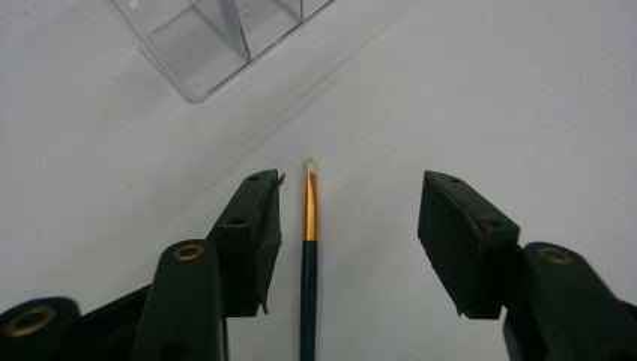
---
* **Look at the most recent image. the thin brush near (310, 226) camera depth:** 0.16 m
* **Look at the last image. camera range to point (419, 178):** 0.18 m
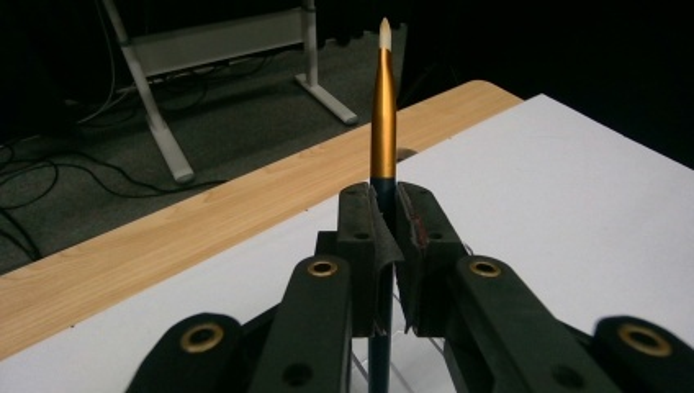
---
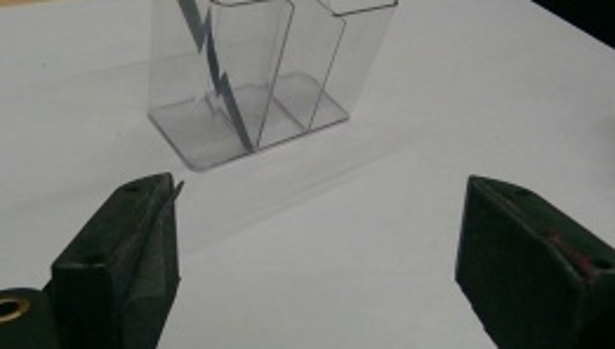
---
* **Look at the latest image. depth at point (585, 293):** 0.07 m
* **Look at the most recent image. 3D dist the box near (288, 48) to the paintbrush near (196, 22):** 0.05 m
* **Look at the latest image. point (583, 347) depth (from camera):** 0.07 m
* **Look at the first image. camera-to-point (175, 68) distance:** 0.19 m
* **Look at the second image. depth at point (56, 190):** 1.30 m
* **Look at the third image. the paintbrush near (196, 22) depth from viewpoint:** 0.23 m
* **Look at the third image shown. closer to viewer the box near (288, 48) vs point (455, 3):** the box near (288, 48)
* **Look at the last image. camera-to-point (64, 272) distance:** 0.07 m
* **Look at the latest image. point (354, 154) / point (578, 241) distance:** 0.26 m
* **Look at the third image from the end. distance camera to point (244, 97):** 0.19 m
